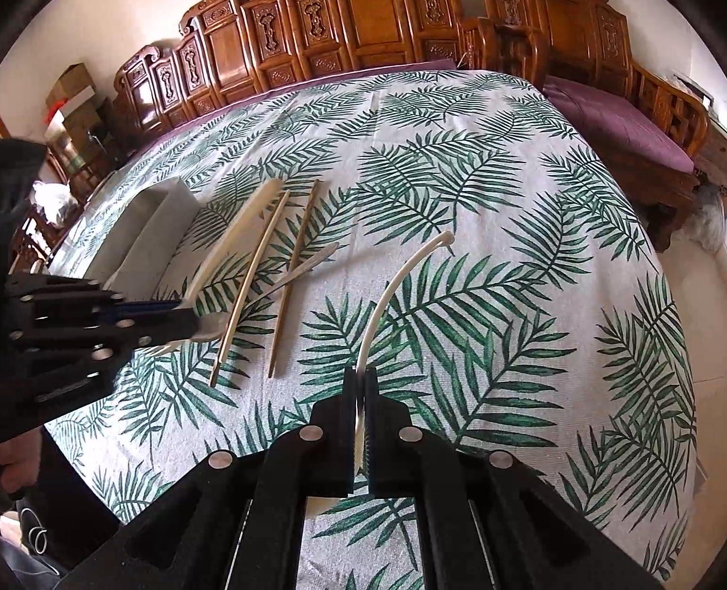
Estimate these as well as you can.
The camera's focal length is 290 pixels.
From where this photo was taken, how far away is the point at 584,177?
9.1 in
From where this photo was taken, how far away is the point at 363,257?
8.7 in
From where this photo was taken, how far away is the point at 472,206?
9.1 in
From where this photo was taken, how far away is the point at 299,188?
11.5 in
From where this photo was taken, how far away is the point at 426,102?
14.7 in
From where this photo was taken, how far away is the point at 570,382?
5.5 in
